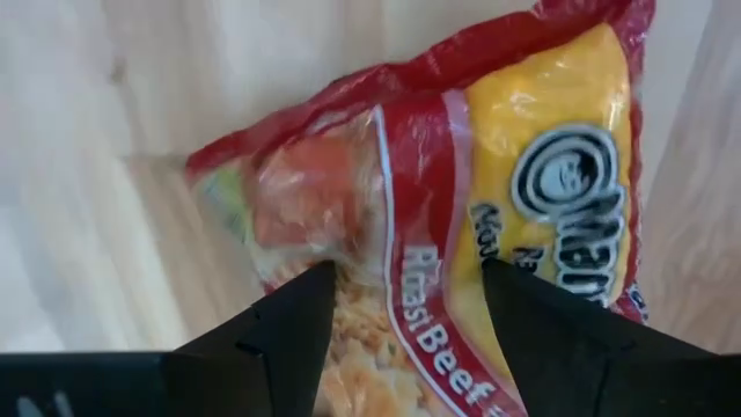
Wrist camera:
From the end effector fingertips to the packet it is 38 millimetres.
